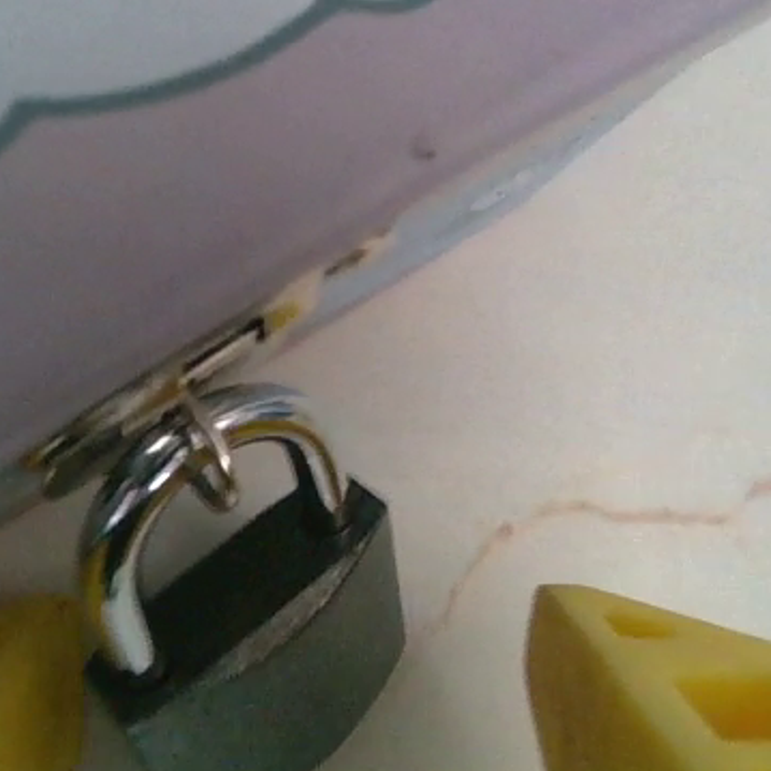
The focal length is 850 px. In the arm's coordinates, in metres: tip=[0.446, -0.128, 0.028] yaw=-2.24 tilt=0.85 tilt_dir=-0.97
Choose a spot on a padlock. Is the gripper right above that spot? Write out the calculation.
Padlock: pixel (258, 630)
Where the gripper would land: (305, 630)
Offset right in the image ~ -0.008 m
Offset up in the image ~ 0.000 m
Image right, in the arm's axes = (cos(yaw), sin(yaw)) = (cos(-2.24), sin(-2.24)) = (-0.620, -0.784)
Image up, in the arm's axes = (-sin(yaw), cos(yaw)) = (0.784, -0.620)
Move = offset right * image right + offset up * image up = -0.008 * (-0.620, -0.784) + 0.000 * (0.784, -0.620) = (0.005, 0.006) m
Target = tip + move = (0.446, -0.128) + (0.005, 0.006) = (0.451, -0.122) m
Length of the move = sqrt(0.005**2 + 0.006**2) = 0.008 m
Lined up (within 0.02 m)? 0.008 < 0.02, so yes
